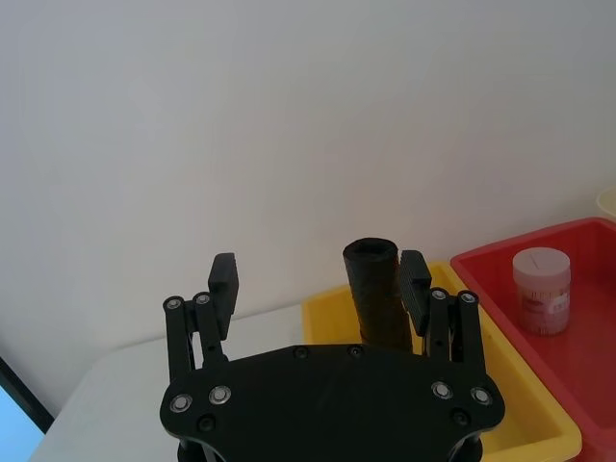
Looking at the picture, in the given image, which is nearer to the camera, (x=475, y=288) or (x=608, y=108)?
(x=475, y=288)

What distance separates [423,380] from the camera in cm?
10.8

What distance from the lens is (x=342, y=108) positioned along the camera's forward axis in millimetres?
442

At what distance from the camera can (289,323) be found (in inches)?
20.75

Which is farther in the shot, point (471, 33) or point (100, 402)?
point (100, 402)

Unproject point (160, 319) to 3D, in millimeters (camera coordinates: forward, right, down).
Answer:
(532, -207, 123)

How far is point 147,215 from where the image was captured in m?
0.462

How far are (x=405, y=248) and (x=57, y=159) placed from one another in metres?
0.447

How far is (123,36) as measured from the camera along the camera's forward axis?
0.392 m

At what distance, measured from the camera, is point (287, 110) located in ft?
1.430

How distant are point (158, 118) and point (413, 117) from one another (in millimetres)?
299

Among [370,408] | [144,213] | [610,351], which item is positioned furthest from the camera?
[144,213]

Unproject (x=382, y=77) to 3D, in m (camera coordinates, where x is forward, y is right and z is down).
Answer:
(0.432, 0.086, -0.177)

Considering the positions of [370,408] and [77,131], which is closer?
[370,408]

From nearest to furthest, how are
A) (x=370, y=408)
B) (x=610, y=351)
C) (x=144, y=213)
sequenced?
(x=370, y=408) → (x=610, y=351) → (x=144, y=213)

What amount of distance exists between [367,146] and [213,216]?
20.9 cm

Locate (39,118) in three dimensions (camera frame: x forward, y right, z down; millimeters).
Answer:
(416, -297, -126)

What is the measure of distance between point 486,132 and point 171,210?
0.406 metres

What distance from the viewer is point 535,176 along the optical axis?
1.673ft

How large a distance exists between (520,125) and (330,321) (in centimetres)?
34.7

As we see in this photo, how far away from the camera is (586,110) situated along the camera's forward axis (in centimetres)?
48.7

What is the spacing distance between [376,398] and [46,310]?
547 millimetres

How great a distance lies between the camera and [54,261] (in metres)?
0.477
